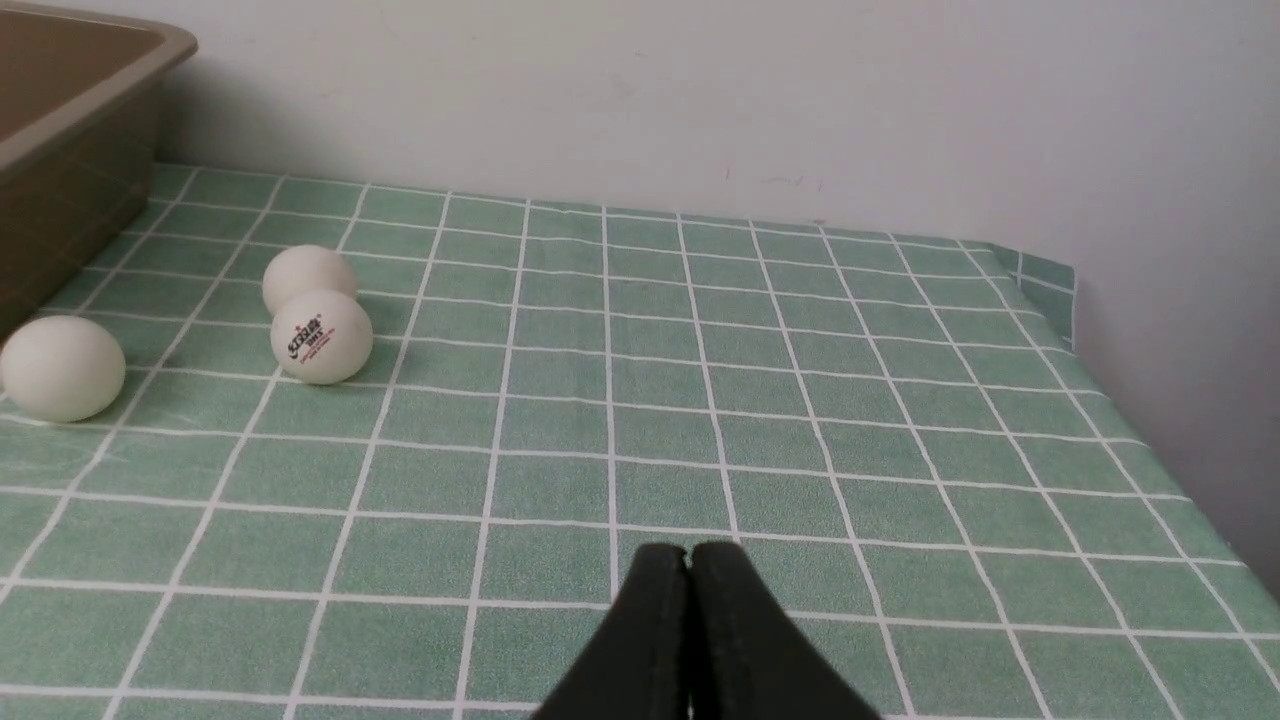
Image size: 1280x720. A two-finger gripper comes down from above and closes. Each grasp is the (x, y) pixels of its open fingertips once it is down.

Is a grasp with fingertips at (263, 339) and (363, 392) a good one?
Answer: Yes

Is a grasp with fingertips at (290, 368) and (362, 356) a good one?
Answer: No

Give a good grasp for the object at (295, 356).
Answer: [[223, 378], [421, 348]]

